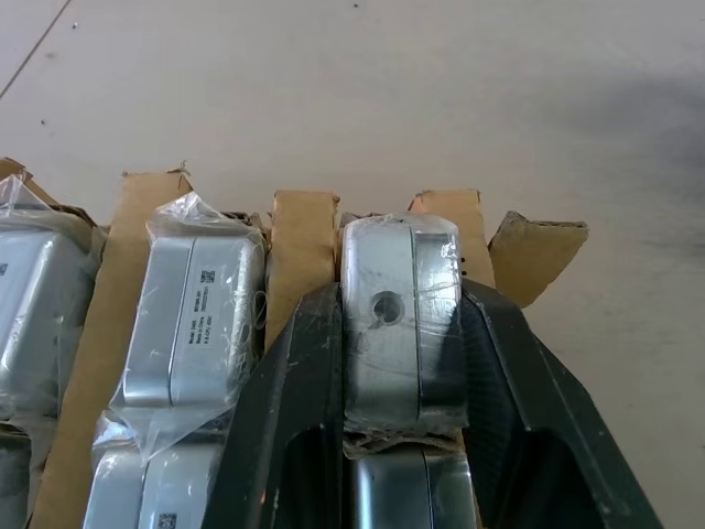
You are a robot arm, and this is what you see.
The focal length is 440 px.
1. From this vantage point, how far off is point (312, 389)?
I'd say 6.2 cm.
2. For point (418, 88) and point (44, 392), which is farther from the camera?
Point (418, 88) is further away.
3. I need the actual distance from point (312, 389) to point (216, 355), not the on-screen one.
~3.6 cm
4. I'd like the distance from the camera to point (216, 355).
9.1 cm.
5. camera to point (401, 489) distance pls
7.7 cm or so.
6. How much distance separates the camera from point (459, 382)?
7.8 cm, roughly.
